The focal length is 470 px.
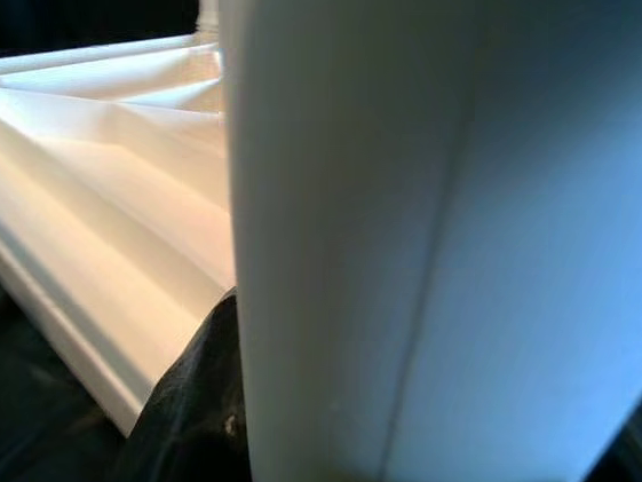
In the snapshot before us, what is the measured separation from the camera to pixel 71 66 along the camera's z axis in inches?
14.89

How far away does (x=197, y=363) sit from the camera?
0.064 m

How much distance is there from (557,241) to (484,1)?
0.024 meters

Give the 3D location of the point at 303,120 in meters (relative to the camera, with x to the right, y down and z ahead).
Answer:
(-0.002, -0.011, 0.044)

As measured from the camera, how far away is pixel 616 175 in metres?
0.044

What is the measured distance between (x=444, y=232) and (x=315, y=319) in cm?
1.8

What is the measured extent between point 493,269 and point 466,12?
25mm

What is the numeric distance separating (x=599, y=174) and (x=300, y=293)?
33 mm

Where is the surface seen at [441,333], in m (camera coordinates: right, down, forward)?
(0.013, 0.010, 0.051)

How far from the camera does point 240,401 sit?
6.2 cm

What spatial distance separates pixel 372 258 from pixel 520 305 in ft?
0.055

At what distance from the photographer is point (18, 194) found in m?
0.227

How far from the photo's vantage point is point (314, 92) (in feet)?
0.140

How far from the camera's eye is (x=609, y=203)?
0.147 feet

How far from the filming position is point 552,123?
0.136ft

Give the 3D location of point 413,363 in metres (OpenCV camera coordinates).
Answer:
(0.011, 0.014, 0.053)

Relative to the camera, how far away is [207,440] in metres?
0.058

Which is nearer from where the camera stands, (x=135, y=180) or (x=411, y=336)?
(x=411, y=336)

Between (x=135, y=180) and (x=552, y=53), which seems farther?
(x=135, y=180)
